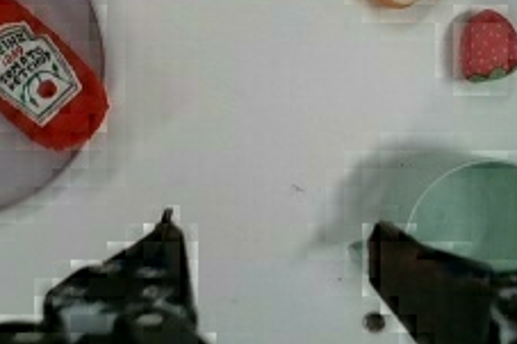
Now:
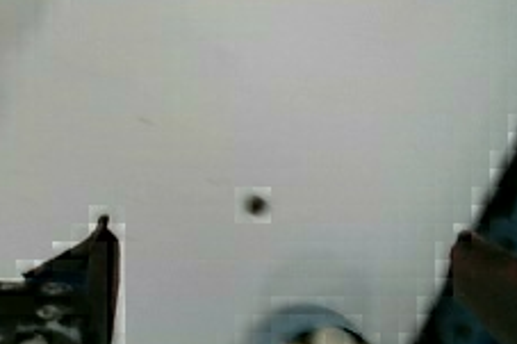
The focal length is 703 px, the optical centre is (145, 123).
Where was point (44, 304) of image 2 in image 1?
on the gripper
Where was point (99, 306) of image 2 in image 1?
on the gripper
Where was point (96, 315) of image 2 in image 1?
on the gripper
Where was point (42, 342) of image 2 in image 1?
on the gripper
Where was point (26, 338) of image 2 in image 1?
on the gripper
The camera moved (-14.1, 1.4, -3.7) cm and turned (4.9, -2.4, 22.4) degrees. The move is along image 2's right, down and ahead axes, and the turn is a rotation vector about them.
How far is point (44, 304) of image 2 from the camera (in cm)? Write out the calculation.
Match in image 1: it moves with the camera, so can't triangulate
Depth ≈ 11.7 cm
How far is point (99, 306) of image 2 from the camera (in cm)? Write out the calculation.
Match in image 1: it moves with the camera, so can't triangulate
Depth ≈ 12.1 cm
